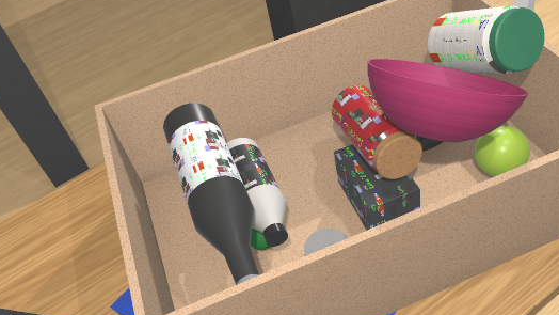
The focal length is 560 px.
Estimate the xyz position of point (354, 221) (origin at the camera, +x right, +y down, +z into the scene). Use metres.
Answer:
(0.109, 0.092, 0.799)

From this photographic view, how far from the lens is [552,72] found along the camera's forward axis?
2.427 feet

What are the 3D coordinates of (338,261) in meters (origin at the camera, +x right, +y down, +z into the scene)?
(0.062, 0.108, 0.580)

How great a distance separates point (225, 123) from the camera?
0.916 metres

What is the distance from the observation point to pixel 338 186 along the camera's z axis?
852 mm

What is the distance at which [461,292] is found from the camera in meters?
0.695

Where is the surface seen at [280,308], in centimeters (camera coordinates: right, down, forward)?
(0.1, 16.2, 59.8)

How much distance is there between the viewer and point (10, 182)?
203.6 cm

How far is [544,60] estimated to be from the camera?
74.6 cm

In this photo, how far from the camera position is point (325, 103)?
0.962m

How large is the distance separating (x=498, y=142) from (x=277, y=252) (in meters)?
0.341

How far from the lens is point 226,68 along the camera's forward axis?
85.1 centimetres

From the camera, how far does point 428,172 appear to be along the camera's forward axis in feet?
2.752
